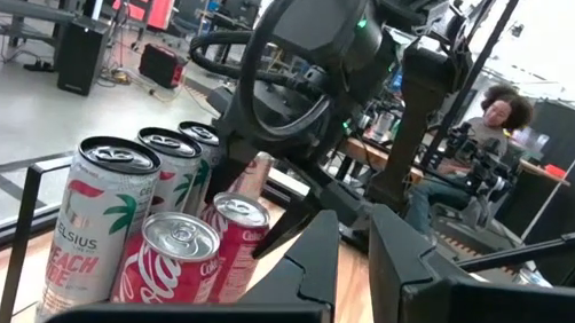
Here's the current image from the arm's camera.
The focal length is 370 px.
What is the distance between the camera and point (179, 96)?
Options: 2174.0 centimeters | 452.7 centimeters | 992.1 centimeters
452.7 centimeters

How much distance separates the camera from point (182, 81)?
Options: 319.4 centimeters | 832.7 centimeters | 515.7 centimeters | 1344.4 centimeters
515.7 centimeters

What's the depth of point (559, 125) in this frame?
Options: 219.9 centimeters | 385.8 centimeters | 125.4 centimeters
385.8 centimeters

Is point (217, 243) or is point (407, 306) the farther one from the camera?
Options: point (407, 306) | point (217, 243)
point (217, 243)

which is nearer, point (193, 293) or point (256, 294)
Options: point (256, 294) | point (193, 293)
point (256, 294)

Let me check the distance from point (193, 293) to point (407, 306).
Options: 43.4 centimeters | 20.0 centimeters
20.0 centimeters

